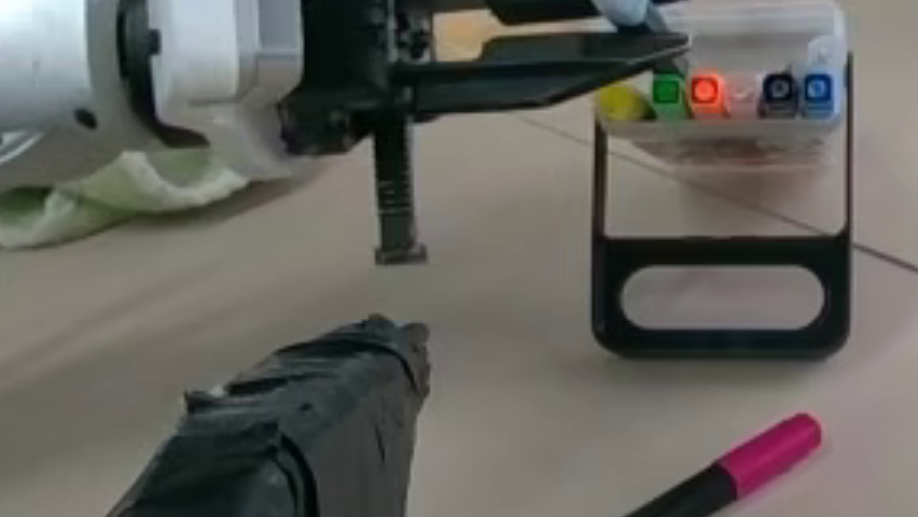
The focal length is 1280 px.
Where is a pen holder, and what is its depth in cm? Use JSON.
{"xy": [751, 33], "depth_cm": 35.4}
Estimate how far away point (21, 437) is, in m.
0.371
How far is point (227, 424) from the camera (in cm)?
7.7
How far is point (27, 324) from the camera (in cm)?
42.9
